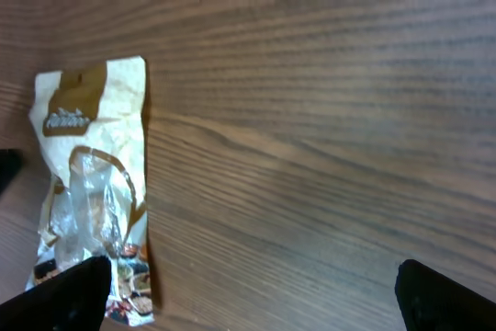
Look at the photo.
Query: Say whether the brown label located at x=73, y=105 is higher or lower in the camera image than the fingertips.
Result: higher
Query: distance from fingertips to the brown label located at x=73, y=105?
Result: 242 mm
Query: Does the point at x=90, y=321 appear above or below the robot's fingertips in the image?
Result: below
